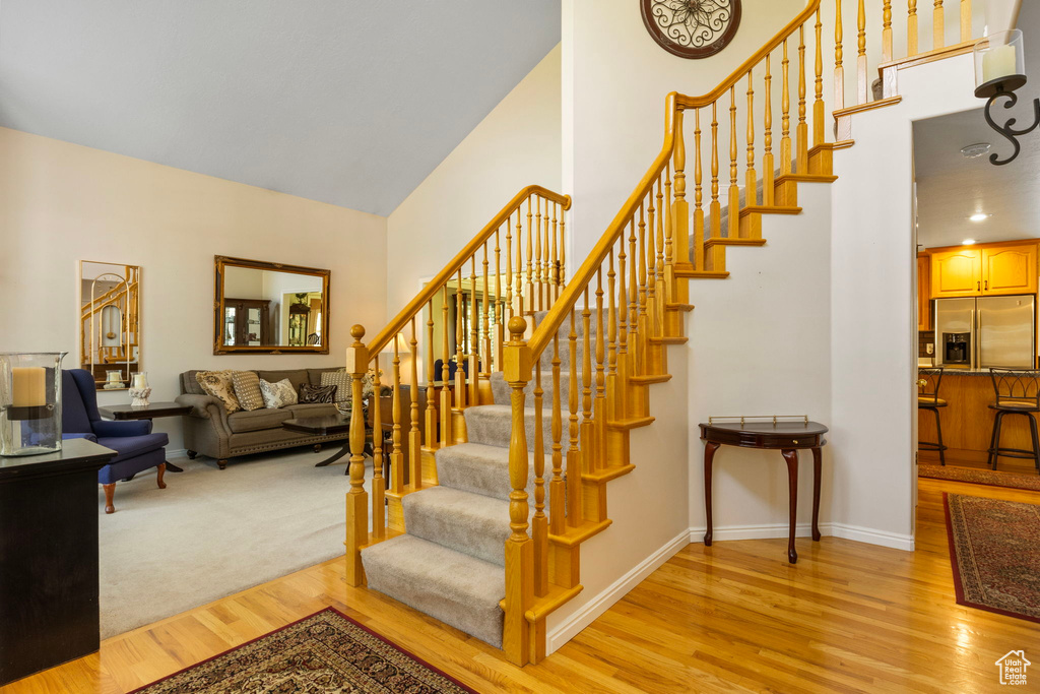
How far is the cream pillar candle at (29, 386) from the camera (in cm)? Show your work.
Edges: (29, 366), (29, 406)
Real span ≈ 13.9 cm
Span in the image = 406 − 366 = 40 px
Focal length ≈ 540 px
Depth = focal length × real span / span in the image = 540 × 13.9 / 40 = 187.7 cm
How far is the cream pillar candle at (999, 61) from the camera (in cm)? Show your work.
Edges: (1014, 46), (982, 82)
Real span ≈ 16.2 cm
Span in the image = √((1014 − 982)² + (82 − 46)²) = 48 px
Depth = focal length × real span / span in the image = 540 × 16.2 / 48 = 182.2 cm
